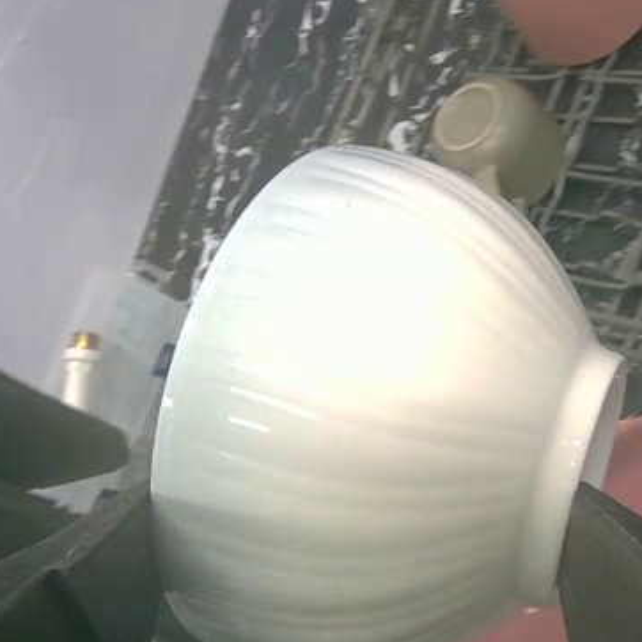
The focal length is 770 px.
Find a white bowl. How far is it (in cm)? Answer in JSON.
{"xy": [396, 383], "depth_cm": 12.2}
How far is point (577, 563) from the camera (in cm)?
12.9
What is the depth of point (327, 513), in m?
0.12
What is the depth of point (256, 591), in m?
0.13
